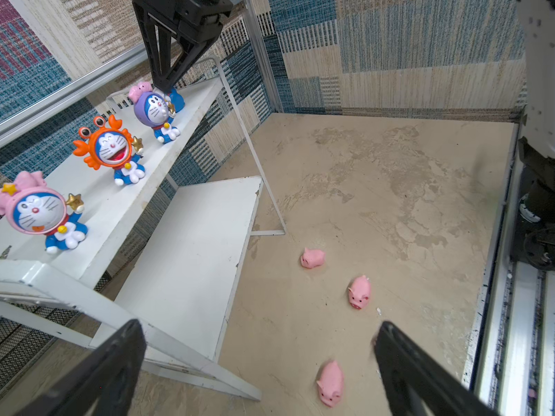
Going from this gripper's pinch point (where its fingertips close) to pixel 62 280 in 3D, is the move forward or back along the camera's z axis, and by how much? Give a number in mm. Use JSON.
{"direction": "forward", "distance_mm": 25}

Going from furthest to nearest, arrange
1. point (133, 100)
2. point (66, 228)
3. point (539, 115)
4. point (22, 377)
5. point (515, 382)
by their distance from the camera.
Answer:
point (22, 377) > point (515, 382) > point (539, 115) > point (133, 100) > point (66, 228)

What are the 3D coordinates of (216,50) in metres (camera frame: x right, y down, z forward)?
(-0.197, -0.470, 0.718)

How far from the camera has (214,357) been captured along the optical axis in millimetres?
255

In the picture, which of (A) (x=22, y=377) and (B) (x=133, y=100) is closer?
(B) (x=133, y=100)

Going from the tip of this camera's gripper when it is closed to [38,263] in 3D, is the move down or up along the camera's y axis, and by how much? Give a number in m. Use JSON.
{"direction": "up", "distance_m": 0.021}

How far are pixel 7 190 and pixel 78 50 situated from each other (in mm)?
523

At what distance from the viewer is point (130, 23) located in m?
0.520

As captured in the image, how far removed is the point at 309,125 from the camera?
801 mm

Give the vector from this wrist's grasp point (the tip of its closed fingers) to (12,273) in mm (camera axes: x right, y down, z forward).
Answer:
(-129, -16, 16)

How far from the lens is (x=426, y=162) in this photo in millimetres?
551

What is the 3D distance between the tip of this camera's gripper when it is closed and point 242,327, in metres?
0.378

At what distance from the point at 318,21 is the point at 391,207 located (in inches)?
21.64

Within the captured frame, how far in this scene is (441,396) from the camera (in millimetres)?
72

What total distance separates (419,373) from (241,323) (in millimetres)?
405

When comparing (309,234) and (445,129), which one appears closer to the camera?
(309,234)

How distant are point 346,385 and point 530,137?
1.263 ft

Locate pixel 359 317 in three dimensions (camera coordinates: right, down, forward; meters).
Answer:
(0.131, 0.164, 0.392)

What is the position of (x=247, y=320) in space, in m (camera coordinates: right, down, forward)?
(-0.059, 0.196, 0.439)

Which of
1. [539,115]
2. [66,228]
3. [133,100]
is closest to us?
[66,228]

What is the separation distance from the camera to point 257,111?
35.99 inches

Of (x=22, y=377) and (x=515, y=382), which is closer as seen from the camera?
(x=515, y=382)

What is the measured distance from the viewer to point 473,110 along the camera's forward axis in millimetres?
632

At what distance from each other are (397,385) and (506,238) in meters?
0.458

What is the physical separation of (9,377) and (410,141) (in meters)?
1.078

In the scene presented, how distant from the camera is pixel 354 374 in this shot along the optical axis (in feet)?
1.146

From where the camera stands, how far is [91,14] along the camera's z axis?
0.461 meters
